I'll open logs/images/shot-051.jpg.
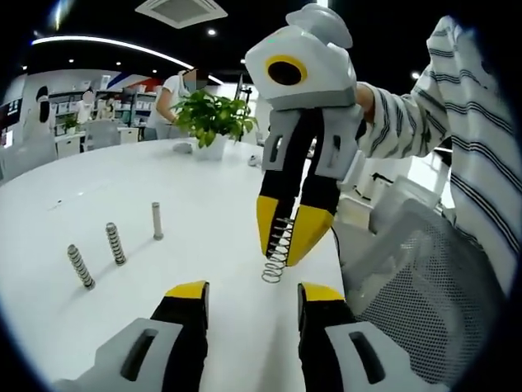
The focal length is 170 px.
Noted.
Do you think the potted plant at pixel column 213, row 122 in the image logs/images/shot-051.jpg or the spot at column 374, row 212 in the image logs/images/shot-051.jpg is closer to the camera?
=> potted plant at pixel column 213, row 122 in the image logs/images/shot-051.jpg
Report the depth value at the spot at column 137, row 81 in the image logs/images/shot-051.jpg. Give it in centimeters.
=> 383
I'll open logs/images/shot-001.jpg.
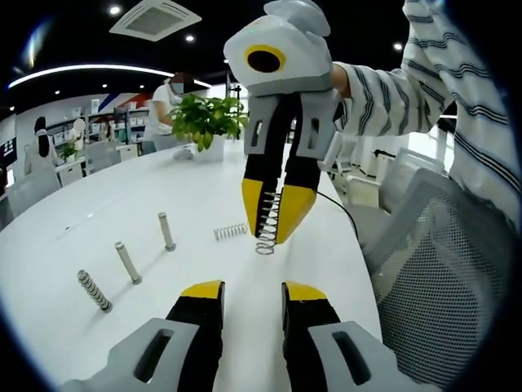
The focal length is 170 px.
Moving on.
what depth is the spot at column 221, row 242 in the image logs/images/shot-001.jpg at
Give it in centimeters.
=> 25
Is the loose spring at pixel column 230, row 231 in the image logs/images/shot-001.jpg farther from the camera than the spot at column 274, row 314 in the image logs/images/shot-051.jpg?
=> Yes
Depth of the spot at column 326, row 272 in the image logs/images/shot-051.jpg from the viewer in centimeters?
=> 24
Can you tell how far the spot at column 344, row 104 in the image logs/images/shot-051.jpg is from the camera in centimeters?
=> 11
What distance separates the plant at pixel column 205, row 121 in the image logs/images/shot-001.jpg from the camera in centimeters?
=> 64
